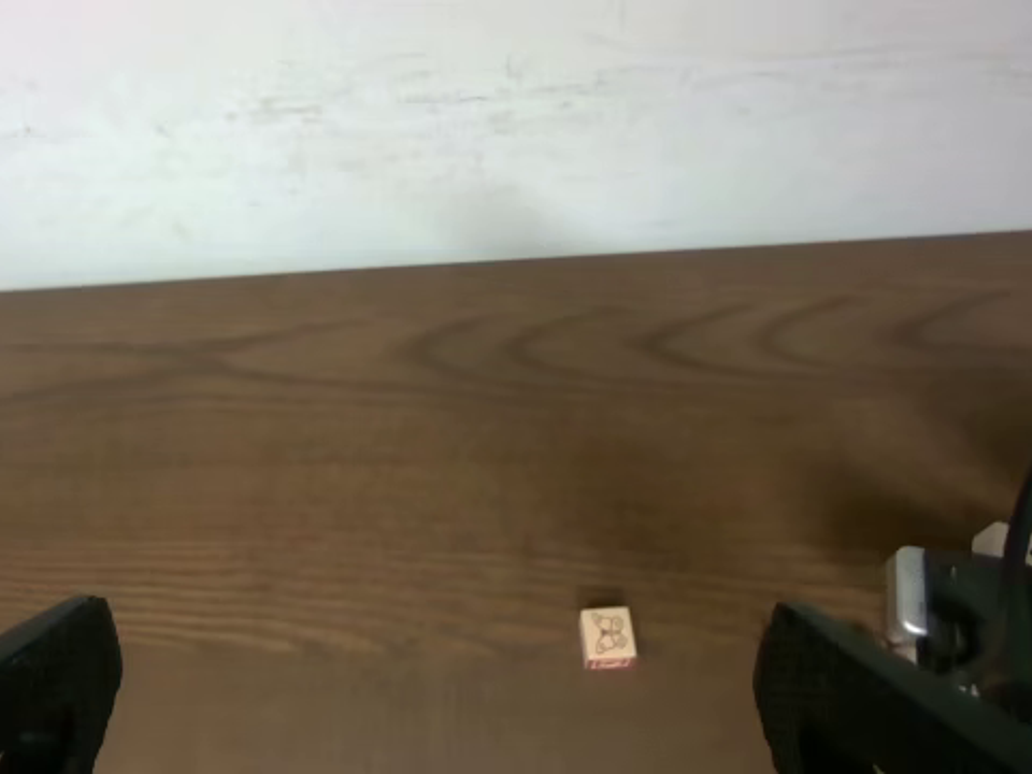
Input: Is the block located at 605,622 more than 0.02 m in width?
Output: Yes
